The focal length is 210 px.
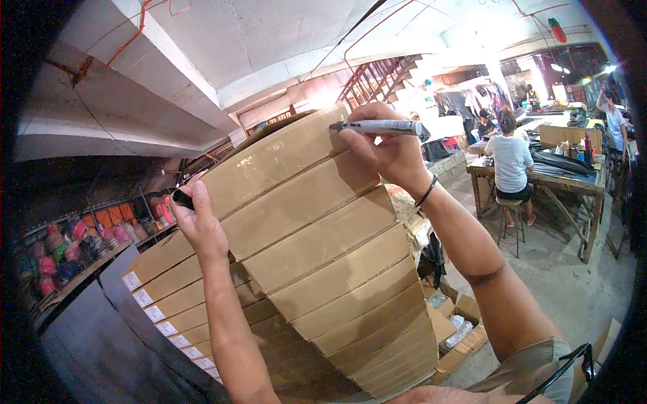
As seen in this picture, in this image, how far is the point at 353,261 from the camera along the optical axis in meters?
0.308

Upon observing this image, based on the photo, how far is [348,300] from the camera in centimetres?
32.0

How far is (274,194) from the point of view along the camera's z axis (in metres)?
0.270

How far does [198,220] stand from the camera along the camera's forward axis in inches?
9.20

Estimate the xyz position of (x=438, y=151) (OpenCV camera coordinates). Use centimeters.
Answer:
(261.9, -125.0, 418.1)

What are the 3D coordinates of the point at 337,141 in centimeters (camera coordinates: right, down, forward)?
(1.6, -8.6, 27.1)

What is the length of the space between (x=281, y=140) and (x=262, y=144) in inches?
1.00

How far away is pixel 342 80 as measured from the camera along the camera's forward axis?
3.805m

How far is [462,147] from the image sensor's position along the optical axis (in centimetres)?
515.9

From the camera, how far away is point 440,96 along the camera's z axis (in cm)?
438.3

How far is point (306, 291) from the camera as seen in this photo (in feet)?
0.991

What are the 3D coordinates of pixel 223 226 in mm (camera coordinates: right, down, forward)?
(-144, 29, 267)

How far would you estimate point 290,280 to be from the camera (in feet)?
0.968
